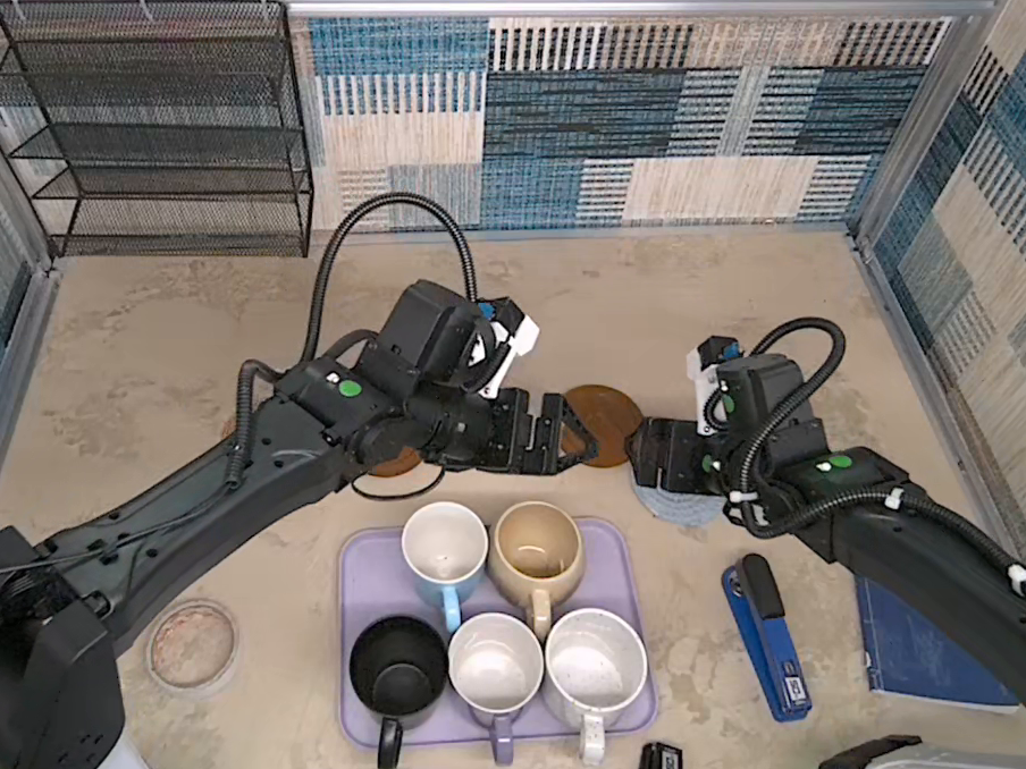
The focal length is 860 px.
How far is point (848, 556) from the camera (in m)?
0.60
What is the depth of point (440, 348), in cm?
62.9
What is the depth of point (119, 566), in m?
0.46
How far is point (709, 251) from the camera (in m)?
1.21
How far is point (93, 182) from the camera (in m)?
1.15
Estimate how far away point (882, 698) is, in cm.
83.0
